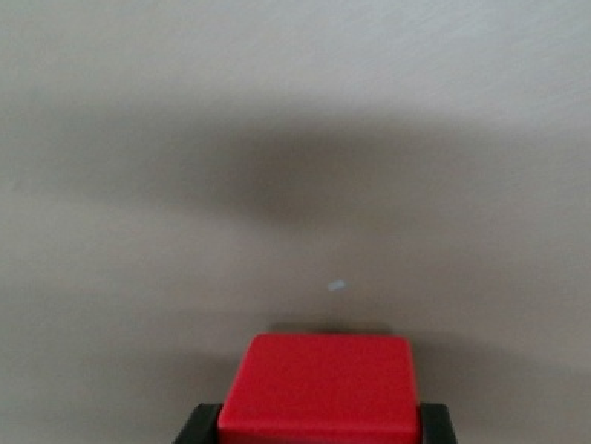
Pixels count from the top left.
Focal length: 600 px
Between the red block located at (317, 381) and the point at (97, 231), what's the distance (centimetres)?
approx. 8.7 cm
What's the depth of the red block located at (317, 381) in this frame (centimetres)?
approx. 15.9 cm
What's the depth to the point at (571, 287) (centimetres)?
approx. 18.2 cm
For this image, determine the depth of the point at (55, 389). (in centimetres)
approx. 21.2 cm
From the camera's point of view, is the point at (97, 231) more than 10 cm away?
yes
